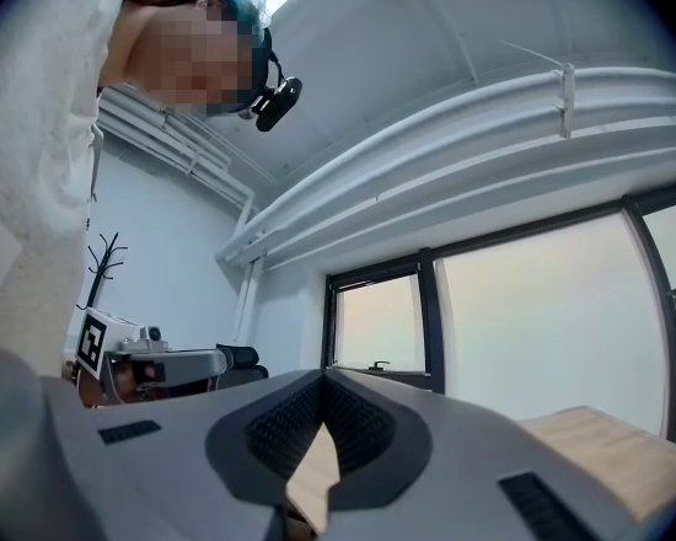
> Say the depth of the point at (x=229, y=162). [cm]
approx. 181.1 cm
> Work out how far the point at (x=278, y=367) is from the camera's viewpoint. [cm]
approx. 143.7 cm
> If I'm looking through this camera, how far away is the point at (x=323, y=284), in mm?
approx. 1766 mm
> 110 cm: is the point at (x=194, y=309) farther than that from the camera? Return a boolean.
true
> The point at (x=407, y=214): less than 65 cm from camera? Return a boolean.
false
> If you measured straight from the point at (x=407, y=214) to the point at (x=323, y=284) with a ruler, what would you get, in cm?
approx. 97.1 cm
